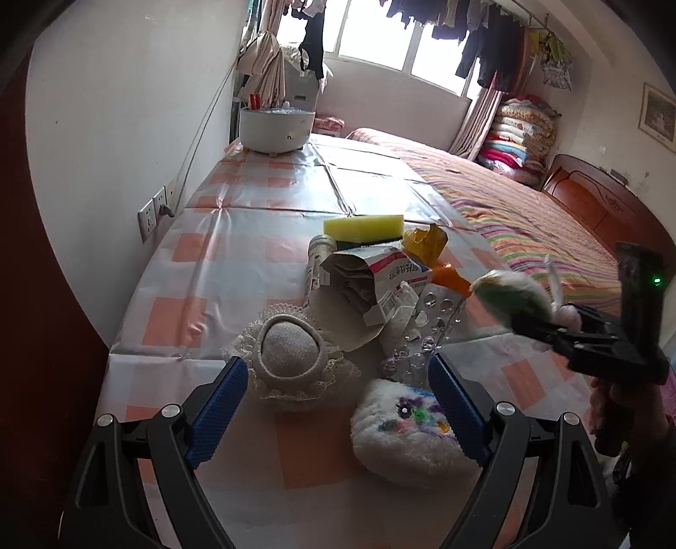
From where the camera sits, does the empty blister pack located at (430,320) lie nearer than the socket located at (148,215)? Yes
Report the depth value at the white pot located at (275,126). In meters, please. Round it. It's roughly 0.52 meters from the lens.
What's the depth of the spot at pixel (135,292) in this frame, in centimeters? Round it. Looks like 20 centimeters.
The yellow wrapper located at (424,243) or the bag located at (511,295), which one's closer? Looks like the bag.
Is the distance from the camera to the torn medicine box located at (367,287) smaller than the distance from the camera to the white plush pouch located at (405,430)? No
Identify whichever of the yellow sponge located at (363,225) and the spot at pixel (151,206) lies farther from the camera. My answer is the spot at pixel (151,206).
